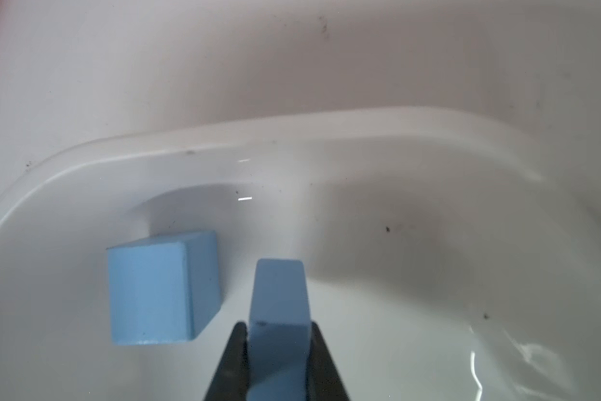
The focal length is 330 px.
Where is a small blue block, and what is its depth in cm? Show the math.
Pixel: (279, 314)
Edge pixels: (248, 344), (309, 347)
Span in the image = √((309 − 248)² + (347 − 344)²) = 61 px
Real span ≈ 1.5 cm
Depth = focal length × real span ÷ span in the image = 330 × 1.5 ÷ 61 = 8.1 cm
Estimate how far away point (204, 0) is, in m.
0.148
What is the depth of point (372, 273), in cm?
12.6
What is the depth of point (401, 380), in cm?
12.2
